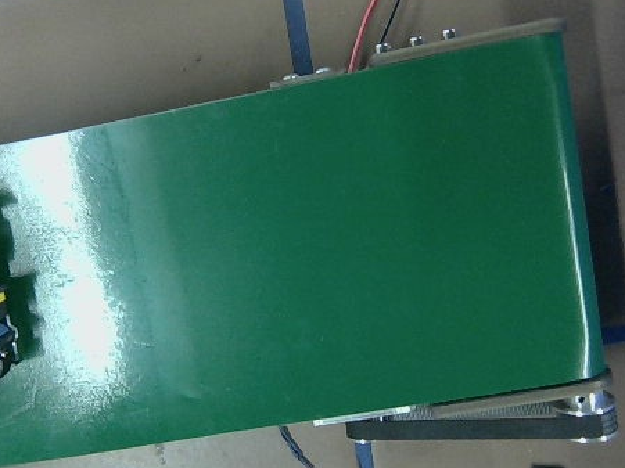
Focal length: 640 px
Query: Find the depth of the surface at [212, 406].
Result: 11.6 inches
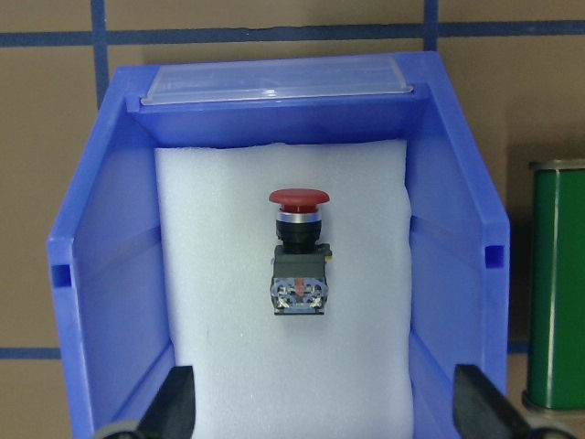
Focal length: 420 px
Query: Find the depth of the surface at [350, 171].
Result: 11.2 inches
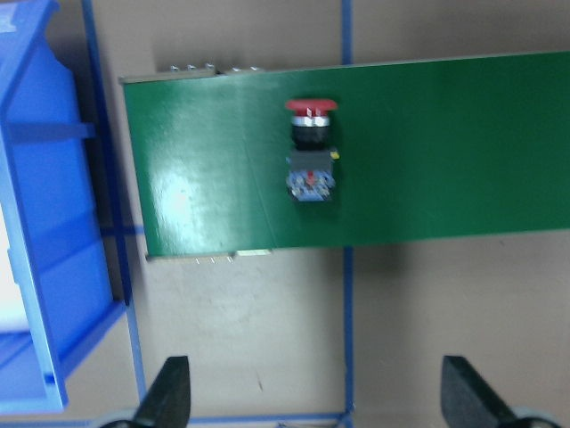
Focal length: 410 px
Query: Find the depth of the surface at [442, 260].
Result: 17.3 inches
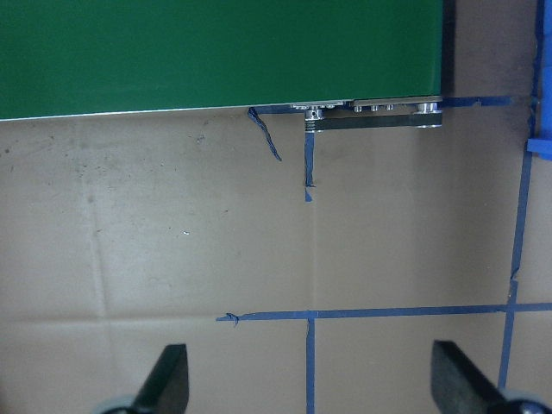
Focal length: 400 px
Query: Find the depth of the surface at [388, 66].
Result: 13.8 inches
